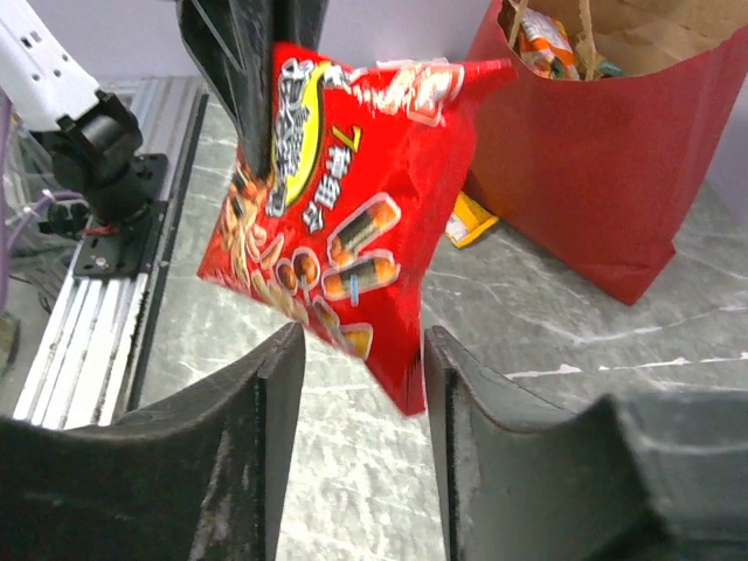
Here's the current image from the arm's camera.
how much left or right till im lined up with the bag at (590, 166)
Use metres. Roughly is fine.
The side-to-side move that centers the gripper on the bag at (590, 166) is 0.18 metres right.
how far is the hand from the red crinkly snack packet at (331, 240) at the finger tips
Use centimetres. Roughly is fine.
Measured from the fingertips, the red crinkly snack packet at (331, 240) is 3 centimetres away.
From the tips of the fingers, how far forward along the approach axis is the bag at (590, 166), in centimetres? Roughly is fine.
The gripper's remaining advance to be level with the bag at (590, 166) is 24 centimetres.
